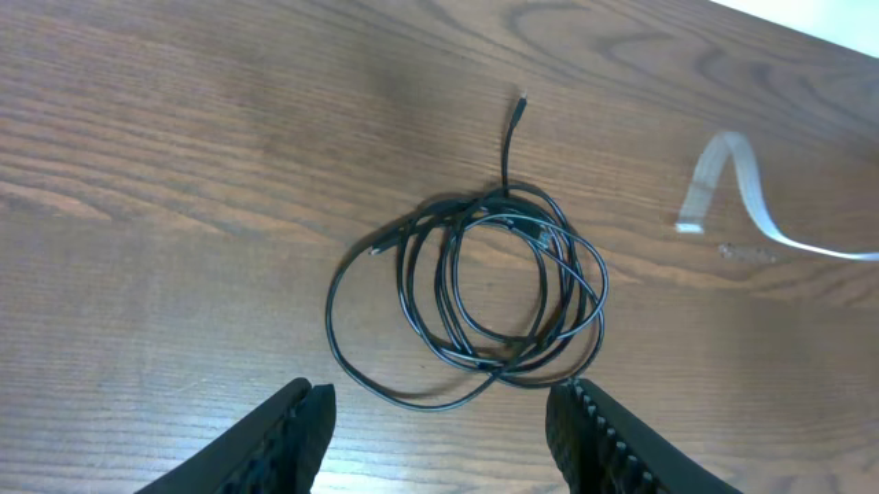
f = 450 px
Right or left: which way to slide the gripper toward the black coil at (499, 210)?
Right.
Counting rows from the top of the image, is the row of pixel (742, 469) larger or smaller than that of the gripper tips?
Larger.
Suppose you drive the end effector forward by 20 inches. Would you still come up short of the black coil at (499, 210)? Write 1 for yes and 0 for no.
0
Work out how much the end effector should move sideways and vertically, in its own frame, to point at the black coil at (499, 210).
Right: 1.9 inches; down: 2.7 inches.
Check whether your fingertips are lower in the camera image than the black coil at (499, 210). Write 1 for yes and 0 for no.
1.
